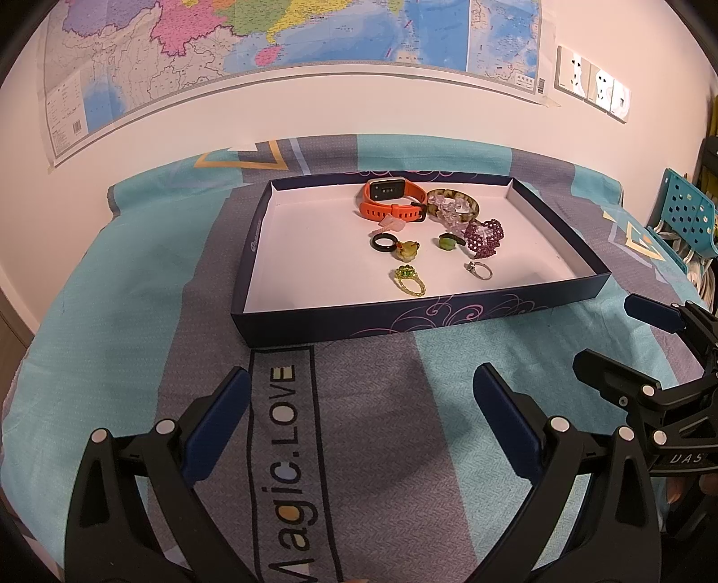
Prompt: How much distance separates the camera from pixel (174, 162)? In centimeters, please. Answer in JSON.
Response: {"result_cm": 32.3}

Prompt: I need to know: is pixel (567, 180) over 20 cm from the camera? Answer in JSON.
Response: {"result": true}

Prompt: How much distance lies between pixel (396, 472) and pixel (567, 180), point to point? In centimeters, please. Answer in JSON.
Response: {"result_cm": 56.2}

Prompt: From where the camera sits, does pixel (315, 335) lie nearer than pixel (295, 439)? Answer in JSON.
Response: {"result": false}

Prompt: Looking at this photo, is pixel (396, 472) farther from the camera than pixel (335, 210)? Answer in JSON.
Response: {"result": false}

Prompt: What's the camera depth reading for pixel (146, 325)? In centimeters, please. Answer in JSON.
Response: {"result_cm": 16.6}

